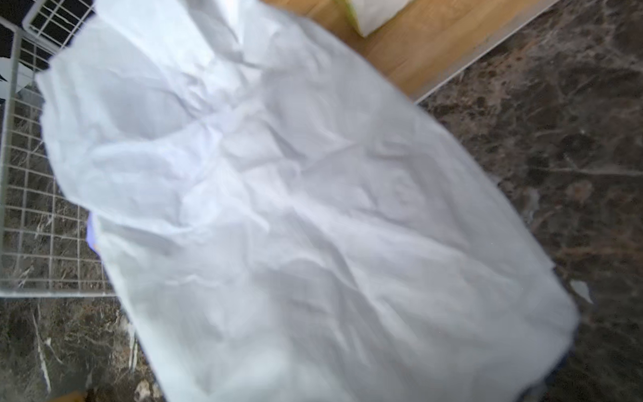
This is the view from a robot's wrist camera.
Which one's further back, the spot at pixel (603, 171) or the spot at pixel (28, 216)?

spot at pixel (28, 216)

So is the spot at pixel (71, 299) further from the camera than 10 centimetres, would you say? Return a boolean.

true

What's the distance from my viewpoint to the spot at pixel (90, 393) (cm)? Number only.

20.9

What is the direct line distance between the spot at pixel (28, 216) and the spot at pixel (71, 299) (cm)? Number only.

16.0

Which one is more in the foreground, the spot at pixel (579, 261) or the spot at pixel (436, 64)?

spot at pixel (579, 261)

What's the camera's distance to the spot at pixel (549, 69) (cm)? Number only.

12.2

